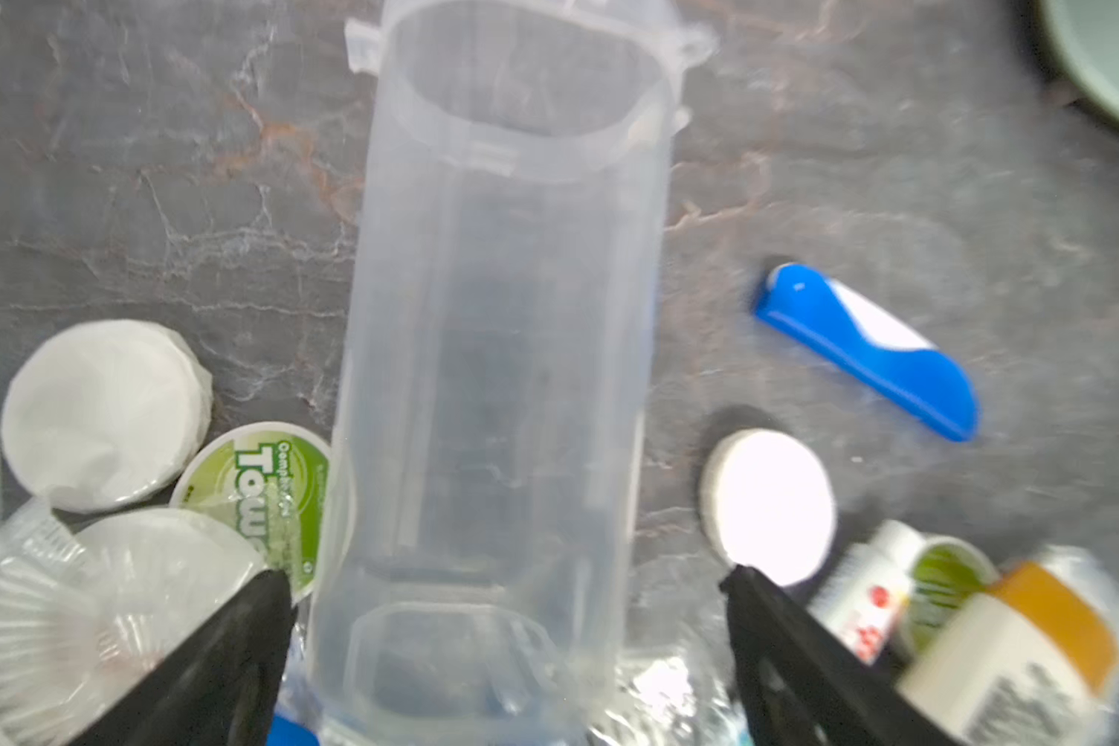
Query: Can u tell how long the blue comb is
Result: Maybe 10.0 centimeters.
